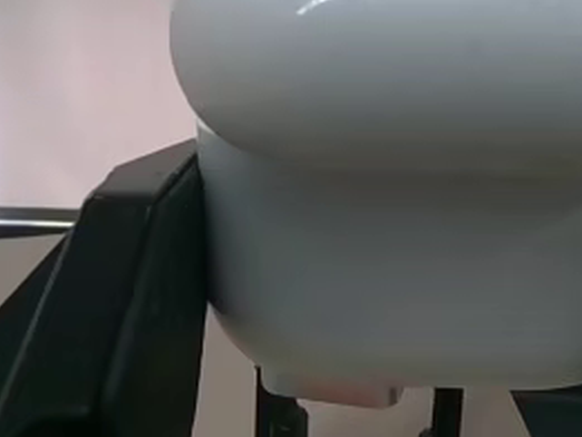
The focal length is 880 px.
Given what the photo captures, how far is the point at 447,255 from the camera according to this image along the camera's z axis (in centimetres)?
8.7

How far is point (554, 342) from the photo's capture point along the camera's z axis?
0.089 meters

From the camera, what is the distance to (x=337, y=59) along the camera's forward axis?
0.073 meters

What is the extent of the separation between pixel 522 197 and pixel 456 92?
1.6 centimetres

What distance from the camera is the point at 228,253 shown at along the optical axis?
0.304 feet

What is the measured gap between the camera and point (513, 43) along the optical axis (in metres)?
0.071

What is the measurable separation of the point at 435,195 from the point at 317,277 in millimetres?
15

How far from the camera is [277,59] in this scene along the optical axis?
0.074 metres

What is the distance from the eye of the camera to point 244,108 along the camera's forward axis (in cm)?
7.7

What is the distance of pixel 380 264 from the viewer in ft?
0.290

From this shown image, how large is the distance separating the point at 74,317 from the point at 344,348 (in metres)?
0.032

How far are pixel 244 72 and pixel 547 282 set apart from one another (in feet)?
0.121

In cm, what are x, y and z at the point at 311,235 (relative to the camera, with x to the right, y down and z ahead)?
(0.2, 0.2, 8.8)

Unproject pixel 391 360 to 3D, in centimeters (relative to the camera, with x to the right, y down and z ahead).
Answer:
(1.0, 1.4, 9.2)

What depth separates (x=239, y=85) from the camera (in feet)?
0.249

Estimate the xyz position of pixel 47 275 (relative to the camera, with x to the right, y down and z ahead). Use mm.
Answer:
(-20, 5, 74)
